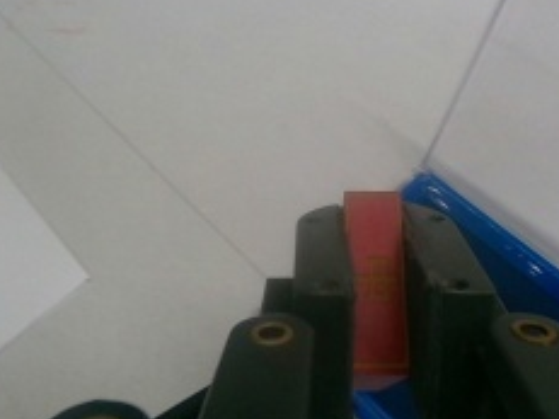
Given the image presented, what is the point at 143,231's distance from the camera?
0.214m

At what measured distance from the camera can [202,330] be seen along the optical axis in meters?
0.189

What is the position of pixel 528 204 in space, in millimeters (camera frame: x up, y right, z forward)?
(2, 99, 202)

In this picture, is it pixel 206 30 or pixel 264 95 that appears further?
pixel 206 30

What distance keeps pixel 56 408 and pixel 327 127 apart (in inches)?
5.92

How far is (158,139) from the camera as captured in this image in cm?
24.0

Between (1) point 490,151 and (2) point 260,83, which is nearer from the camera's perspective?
(1) point 490,151

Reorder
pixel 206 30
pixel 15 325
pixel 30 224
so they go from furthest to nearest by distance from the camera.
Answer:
pixel 206 30 → pixel 30 224 → pixel 15 325

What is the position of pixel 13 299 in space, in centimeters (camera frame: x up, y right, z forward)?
(-3.4, -9.9, 20.5)

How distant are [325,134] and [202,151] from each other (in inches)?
2.14

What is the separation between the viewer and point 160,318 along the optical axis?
19.4 centimetres

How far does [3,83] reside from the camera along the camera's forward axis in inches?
10.61

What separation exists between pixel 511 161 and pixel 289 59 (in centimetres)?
11.6

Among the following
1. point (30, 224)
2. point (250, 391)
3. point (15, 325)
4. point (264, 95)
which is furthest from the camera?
point (264, 95)

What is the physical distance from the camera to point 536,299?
167 mm

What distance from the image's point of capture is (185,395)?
17.8 cm

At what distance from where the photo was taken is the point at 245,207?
215 mm

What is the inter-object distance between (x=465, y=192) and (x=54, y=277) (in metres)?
0.164

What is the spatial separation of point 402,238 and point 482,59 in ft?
0.608

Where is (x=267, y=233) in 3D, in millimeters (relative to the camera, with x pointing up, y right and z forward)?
(-10, -4, 208)

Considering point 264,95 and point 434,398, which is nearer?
point 434,398

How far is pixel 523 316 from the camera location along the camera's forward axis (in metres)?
0.072

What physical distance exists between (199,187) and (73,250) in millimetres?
55
